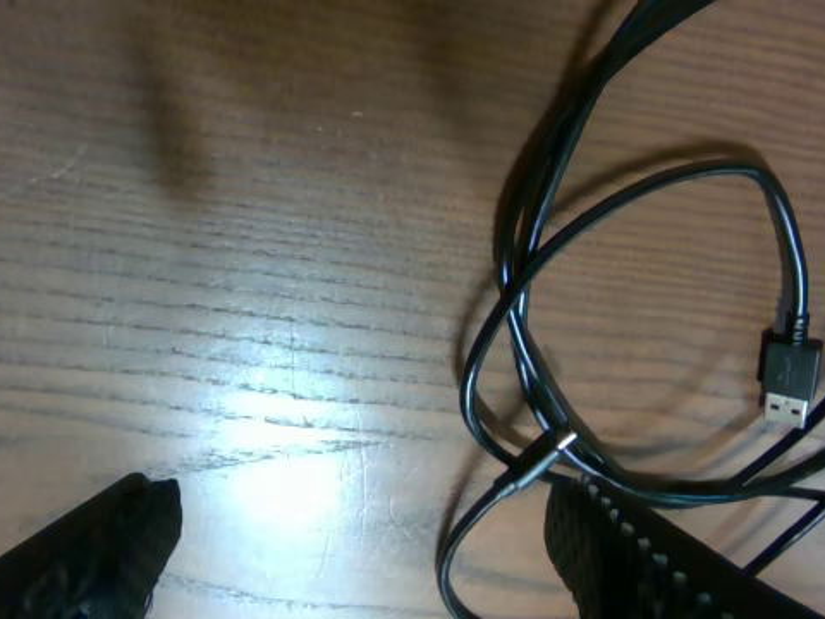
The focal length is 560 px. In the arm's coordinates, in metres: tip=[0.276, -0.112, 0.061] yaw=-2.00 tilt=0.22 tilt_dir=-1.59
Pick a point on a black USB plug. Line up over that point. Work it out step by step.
Black USB plug: at (788, 358)
Spot straight below the gripper: (314, 337)
Gap right in the image ≈ 0.158 m
Gap up in the image ≈ -0.017 m
Image right, in the arm's axes = (cos(yaw), sin(yaw)) = (cos(-2.00), sin(-2.00)) = (-0.416, -0.909)
Image up, in the arm's axes = (-sin(yaw), cos(yaw)) = (0.909, -0.416)
Move = gap right * image right + gap up * image up = 0.158 * (-0.416, -0.909) + (-0.017) * (0.909, -0.416) = (-0.081, -0.137) m
Goal = tip + move = (0.276, -0.112) + (-0.081, -0.137) = (0.195, -0.249) m
Length of the move = sqrt((-0.081)^2 + (-0.137)^2) = 0.159 m
Lined up already (within 0.02 m)? 0.159 >= 0.02, so no
